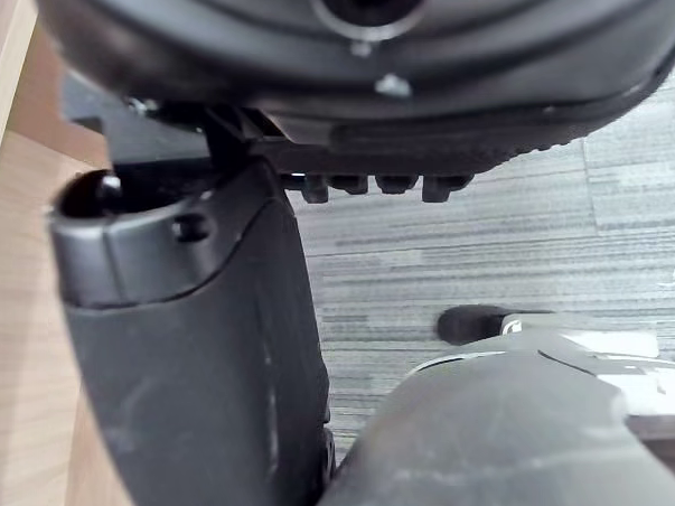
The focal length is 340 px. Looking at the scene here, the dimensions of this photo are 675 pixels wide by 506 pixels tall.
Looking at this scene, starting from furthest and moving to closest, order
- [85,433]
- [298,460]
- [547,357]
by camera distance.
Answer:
[85,433]
[547,357]
[298,460]

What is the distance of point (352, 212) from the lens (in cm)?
65.6

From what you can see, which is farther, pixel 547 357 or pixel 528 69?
pixel 547 357

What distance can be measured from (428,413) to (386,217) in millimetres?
555

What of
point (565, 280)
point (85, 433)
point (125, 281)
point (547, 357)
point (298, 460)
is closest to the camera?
point (125, 281)

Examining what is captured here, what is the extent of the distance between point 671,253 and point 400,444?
2.049 feet

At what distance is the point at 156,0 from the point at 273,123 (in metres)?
0.025

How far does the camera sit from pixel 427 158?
0.078 metres

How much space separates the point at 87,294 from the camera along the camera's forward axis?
1.95 inches

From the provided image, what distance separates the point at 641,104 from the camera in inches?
20.61

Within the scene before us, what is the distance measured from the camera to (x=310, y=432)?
77 millimetres

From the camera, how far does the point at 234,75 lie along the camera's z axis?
0.048 m

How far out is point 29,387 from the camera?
58.3cm

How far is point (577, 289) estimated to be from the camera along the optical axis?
51.5 cm

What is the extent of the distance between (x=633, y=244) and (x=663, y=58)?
59.5cm

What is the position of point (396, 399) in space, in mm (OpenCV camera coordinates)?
(19, 46, 106)

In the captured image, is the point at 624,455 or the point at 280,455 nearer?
the point at 280,455

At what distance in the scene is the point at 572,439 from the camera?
7.8 centimetres

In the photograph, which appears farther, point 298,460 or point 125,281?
point 298,460

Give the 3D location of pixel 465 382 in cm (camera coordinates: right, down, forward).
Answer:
(3.9, 4.0, 10.4)

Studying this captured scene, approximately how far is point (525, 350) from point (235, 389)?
0.438ft

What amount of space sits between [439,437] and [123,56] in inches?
3.81

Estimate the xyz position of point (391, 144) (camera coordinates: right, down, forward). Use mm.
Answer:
(11, -22, 68)
